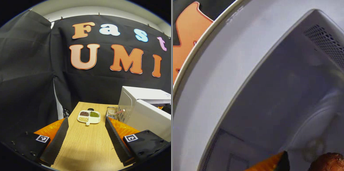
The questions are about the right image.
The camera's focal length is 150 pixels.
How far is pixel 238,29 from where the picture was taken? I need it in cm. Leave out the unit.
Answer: 6.2
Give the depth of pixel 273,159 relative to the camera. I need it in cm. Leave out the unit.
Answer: 12.0
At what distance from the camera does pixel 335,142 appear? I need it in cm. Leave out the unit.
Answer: 18.5
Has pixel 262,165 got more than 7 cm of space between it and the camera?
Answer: yes
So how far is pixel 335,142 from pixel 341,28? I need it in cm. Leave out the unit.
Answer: 20.5
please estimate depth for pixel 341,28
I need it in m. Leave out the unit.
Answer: 0.057
